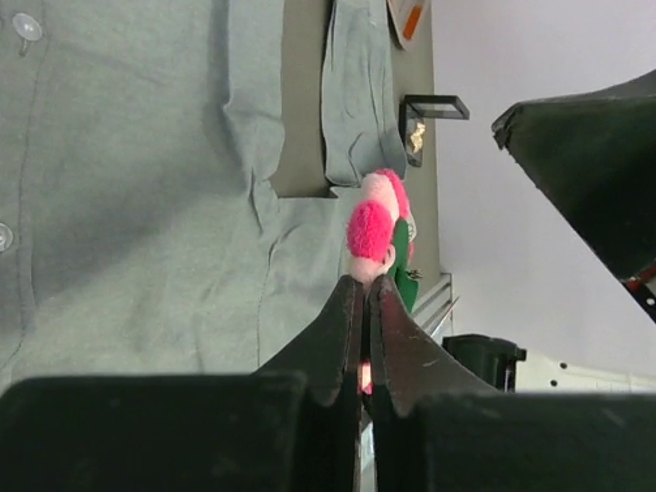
> which of the point at 269,452 and the point at 20,369 does the camera see from farther away
Answer in JSON.
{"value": "point at 20,369"}
> which of the point at 348,287 and the point at 547,141 does the camera see from farther away
Answer in JSON.
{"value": "point at 547,141"}
> which of the point at 385,230 and the point at 373,170 does the camera see from farther away
Answer in JSON.
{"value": "point at 373,170"}
